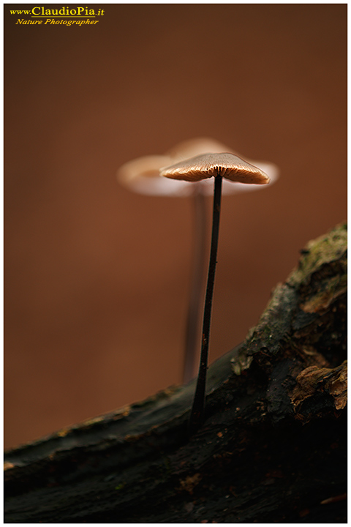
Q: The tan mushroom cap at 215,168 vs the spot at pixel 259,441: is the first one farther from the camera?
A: no
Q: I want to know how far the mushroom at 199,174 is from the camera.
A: Looks like 11.1 cm.
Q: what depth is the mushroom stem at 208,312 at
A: Close to 11.6 cm.
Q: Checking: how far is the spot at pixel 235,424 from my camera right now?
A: Depth: 12.6 cm.
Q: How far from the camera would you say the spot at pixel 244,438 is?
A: That's 12.7 cm.
